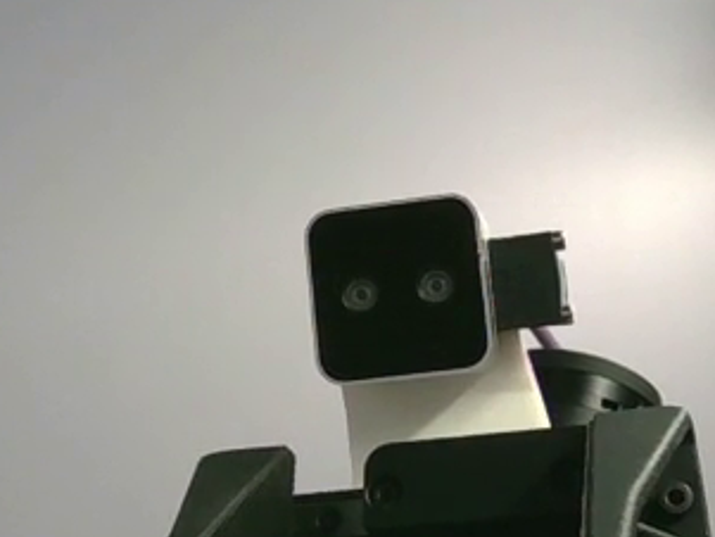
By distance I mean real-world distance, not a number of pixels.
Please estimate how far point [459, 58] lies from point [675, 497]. 24.1 inches
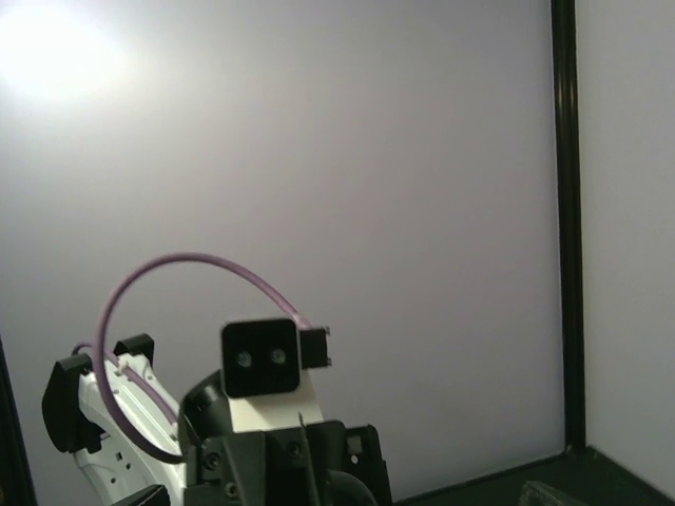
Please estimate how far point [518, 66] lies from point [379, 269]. 17.8 inches
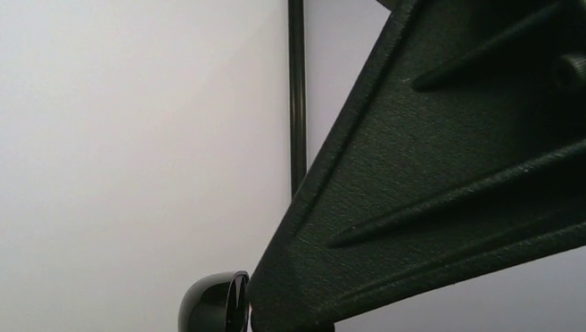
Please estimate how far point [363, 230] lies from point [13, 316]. 25.2 inches
